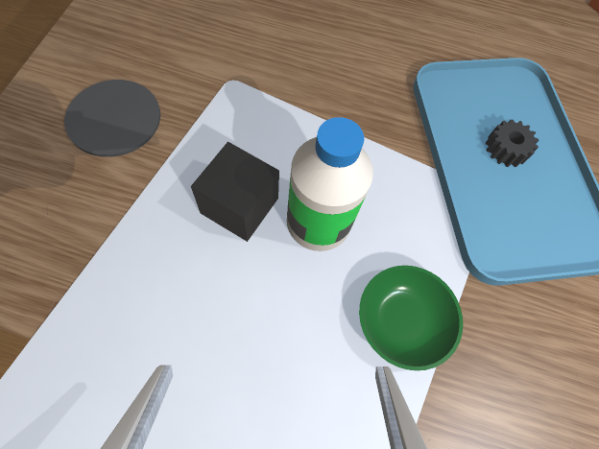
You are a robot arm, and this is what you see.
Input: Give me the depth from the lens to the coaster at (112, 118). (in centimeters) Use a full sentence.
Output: Along the camera's viewing axis, the coaster at (112, 118) is 41.9 cm out.
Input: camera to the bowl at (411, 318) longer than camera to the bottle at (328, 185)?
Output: Yes.
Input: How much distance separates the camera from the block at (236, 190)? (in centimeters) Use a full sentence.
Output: The block at (236, 190) lies at roughly 34.1 cm from the camera.
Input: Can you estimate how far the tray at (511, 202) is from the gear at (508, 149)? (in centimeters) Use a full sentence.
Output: The distance of the gear at (508, 149) from the tray at (511, 202) is about 5.1 cm.
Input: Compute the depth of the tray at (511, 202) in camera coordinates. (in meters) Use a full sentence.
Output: Measured from the camera, the tray at (511, 202) is 0.408 m away.
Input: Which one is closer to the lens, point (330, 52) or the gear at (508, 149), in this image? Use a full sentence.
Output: When point (330, 52) and the gear at (508, 149) are compared by distance to the camera, the closer is the gear at (508, 149).
